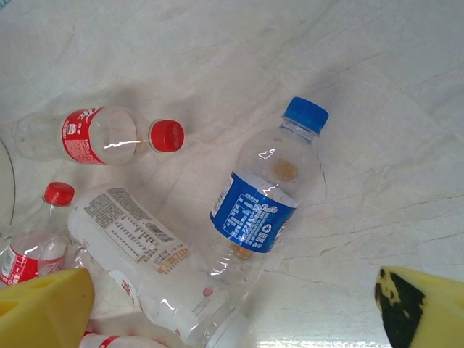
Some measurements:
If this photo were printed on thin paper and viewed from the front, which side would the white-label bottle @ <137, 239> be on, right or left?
left

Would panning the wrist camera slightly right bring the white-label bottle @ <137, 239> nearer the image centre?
no

